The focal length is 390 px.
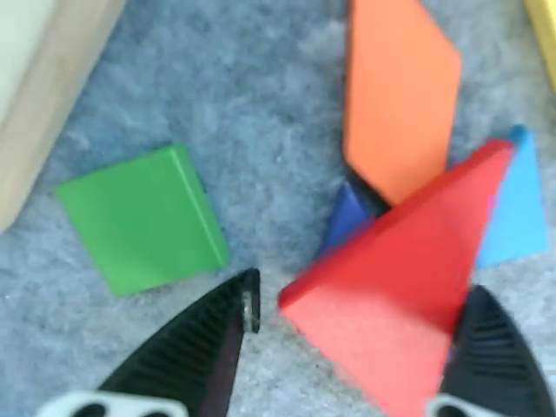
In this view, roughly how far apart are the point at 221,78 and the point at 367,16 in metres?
0.037

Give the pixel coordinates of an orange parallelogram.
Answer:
(400,87)

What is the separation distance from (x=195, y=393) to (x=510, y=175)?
0.089 metres

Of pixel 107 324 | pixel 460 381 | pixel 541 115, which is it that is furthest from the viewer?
pixel 107 324

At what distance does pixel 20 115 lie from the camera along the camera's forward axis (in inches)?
3.66

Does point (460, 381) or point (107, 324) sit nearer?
point (460, 381)

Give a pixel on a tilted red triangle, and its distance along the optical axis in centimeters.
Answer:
(400, 278), 10.0 centimeters

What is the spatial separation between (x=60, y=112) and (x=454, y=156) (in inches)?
3.97

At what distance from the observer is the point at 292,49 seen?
95 millimetres

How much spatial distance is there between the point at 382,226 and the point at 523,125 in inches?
1.74

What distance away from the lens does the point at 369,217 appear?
0.344 ft

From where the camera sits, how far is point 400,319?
10.4 cm

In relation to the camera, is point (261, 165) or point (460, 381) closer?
point (460, 381)

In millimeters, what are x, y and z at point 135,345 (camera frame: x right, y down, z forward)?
(-50, 45, 130)

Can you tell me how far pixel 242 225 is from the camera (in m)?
0.113

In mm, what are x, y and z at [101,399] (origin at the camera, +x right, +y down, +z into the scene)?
(-33, 34, 71)

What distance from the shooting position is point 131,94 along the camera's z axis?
100 mm

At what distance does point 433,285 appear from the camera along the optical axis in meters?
0.101

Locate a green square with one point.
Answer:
(140, 218)

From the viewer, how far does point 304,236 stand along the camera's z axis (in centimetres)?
11.5
